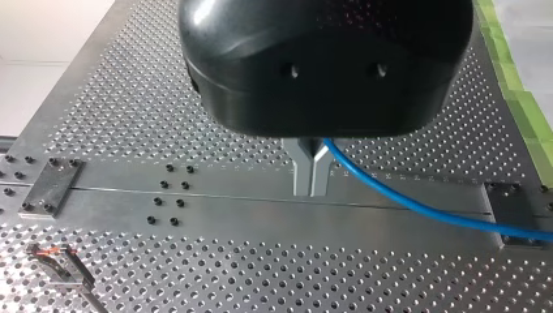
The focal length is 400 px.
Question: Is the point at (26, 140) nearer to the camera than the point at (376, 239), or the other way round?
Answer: point at (376, 239)

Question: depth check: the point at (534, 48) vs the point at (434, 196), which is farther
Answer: point at (534, 48)

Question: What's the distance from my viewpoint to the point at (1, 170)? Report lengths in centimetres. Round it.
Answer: 58

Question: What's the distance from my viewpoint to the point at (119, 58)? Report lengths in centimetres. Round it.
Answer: 76

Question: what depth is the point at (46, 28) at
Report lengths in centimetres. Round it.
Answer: 173

